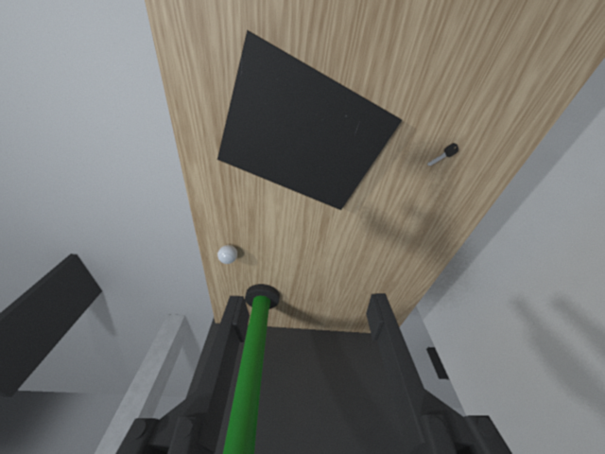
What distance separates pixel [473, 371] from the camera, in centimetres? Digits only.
57.8
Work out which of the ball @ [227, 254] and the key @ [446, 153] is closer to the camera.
key
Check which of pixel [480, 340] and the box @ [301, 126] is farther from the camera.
pixel [480, 340]
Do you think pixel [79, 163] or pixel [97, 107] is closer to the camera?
pixel [97, 107]
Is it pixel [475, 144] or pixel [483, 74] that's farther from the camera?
pixel [475, 144]
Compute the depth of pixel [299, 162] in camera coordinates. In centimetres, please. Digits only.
34.5
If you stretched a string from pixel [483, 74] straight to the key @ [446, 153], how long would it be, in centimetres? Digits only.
10.6
